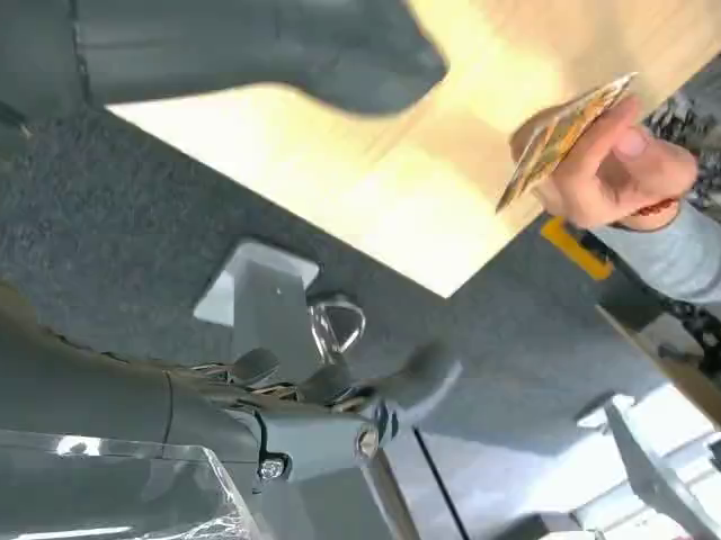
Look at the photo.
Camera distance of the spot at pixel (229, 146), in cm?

36.9 centimeters.

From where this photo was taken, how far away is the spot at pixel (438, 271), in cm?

56.0 centimeters.

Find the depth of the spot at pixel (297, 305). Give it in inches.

53.4 inches.

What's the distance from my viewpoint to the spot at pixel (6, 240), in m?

1.099 meters.

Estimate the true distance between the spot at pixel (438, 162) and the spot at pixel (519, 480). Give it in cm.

398.3 centimeters.

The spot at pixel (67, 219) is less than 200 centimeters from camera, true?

Yes.

